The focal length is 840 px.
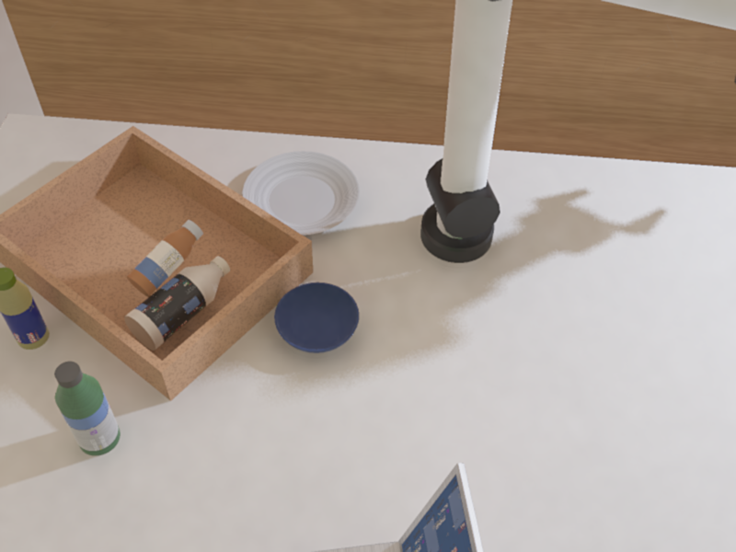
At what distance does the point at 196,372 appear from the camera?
1192mm

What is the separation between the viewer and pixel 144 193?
1421 mm

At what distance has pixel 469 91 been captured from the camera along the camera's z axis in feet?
3.607

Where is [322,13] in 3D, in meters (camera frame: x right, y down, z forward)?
(-0.079, -0.457, 1.471)

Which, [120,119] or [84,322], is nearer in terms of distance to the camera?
[84,322]

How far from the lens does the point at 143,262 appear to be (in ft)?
3.967

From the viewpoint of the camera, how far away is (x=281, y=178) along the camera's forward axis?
144.5 cm

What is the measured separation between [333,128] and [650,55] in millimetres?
604

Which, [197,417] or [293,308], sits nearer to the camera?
[197,417]

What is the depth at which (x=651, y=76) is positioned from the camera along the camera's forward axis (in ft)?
4.956

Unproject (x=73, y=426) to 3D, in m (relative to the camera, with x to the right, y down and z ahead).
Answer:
(-0.371, 0.189, 1.063)

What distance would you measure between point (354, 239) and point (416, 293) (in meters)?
0.146

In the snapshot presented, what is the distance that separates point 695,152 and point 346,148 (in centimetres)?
68.8

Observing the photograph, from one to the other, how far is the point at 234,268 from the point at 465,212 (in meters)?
0.371

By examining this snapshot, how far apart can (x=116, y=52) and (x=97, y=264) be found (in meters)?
0.476

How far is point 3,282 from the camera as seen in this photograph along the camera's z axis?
1122mm

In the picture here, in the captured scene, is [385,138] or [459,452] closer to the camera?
[459,452]

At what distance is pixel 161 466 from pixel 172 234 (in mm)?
333

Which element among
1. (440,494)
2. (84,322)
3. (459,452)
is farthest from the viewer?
(84,322)

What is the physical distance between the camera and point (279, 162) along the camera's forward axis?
1.451 meters

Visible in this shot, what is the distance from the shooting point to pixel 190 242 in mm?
1235

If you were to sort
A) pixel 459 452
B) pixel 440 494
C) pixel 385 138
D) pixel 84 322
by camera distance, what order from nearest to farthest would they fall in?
pixel 440 494
pixel 459 452
pixel 84 322
pixel 385 138

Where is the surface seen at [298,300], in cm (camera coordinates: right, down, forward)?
(-10.4, 3.7, 127.0)
